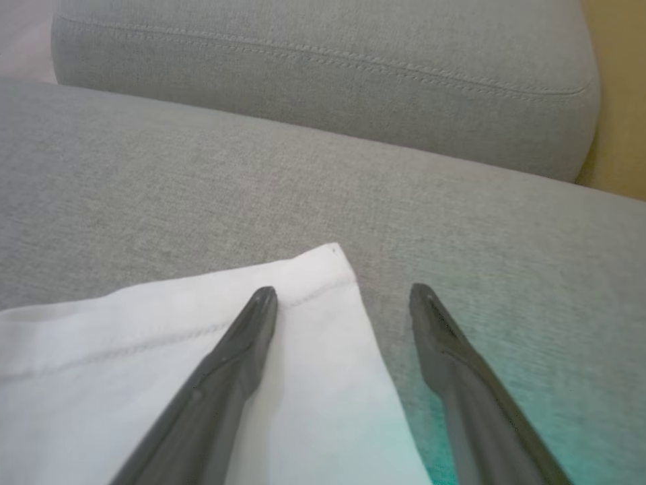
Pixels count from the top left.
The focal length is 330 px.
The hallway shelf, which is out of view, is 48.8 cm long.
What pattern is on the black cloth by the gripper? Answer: The cloth by the gripper is white rather than black, and it looks plain apart from a stitched hem.
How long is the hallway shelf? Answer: The hallway shelf is 48.8 cm long.
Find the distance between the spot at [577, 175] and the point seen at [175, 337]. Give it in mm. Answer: 380 mm.
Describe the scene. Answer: Two dark gripper fingers reach toward the corner of a white cloth with a stitched hem. The cloth lies on a grey fabric surface, with a padded grey piece behind it and a yellowish area at the upper right. A teal tint shows near the lower right.
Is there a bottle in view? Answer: No, there's no bottle.
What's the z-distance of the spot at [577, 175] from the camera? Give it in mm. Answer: 318 mm.
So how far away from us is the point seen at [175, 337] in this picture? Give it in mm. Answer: 96 mm.
